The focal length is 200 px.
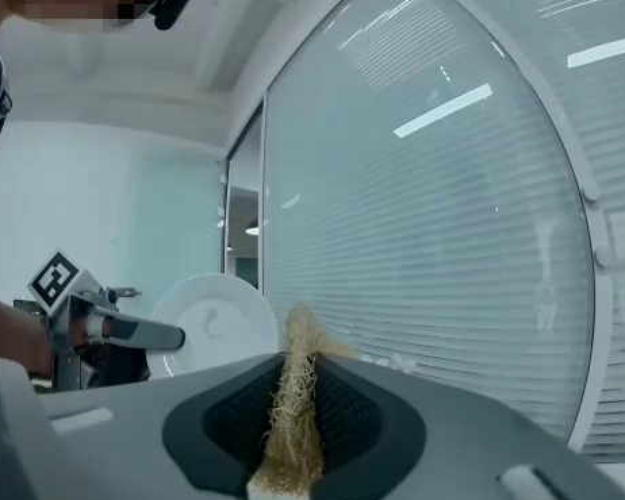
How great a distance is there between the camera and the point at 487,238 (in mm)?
305

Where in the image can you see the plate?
(213, 323)

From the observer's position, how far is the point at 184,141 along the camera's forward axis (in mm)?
1598

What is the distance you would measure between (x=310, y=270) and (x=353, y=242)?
0.207 m

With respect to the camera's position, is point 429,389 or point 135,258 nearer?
point 429,389

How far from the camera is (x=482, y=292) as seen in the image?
1.005ft

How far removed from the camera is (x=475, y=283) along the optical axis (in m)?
0.318

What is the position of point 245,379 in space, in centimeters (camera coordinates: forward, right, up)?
(7.3, -2.7, -5.3)

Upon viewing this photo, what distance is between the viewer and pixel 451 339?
34.0 centimetres

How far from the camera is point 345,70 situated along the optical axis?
598mm

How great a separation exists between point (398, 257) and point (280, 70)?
4.296ft

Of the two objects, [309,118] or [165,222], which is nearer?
[309,118]

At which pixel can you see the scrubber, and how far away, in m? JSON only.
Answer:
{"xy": [295, 406], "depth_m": 0.085}

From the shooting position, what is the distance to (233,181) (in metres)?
1.821

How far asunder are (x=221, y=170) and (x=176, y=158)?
42.9 centimetres

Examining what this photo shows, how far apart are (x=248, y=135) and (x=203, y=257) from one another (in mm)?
1099

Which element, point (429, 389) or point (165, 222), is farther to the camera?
point (165, 222)

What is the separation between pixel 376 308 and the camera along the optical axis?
48.8cm

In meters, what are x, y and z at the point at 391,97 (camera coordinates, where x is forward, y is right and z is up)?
(0.465, 0.217, 0.413)
